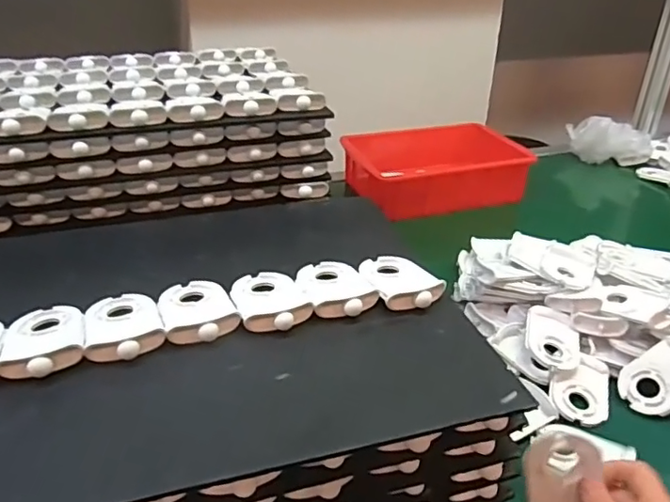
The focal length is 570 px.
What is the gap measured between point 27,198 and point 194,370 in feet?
1.052

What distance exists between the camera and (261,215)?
67.1cm

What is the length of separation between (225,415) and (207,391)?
2.9cm

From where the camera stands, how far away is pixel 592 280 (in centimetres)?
67.7

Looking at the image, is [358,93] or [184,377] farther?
[358,93]

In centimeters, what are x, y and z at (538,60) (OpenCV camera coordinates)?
(85.1, -79.6, 236.5)

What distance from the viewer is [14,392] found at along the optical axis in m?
0.397

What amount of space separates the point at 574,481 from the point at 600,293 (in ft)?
0.923

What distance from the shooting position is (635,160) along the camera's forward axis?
1.143m

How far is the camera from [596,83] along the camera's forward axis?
7.534ft

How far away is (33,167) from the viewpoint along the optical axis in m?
0.588

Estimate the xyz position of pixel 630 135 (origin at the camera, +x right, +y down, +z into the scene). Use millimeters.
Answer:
(586, -228, 1122)

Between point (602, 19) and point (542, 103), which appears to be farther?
point (542, 103)

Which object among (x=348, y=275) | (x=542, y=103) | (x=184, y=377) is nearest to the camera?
(x=184, y=377)

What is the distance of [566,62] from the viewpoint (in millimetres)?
2323

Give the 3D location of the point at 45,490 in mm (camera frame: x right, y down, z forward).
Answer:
(-168, 139, 328)

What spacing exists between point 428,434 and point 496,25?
1.319 metres

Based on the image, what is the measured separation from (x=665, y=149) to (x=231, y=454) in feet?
3.829

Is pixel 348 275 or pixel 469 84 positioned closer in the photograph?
pixel 348 275

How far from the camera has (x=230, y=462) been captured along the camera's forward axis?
35.2 cm

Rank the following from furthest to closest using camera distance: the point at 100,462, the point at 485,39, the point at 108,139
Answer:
the point at 485,39
the point at 108,139
the point at 100,462

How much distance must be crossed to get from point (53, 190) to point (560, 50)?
2.223m

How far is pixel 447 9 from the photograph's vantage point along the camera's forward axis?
1.429m
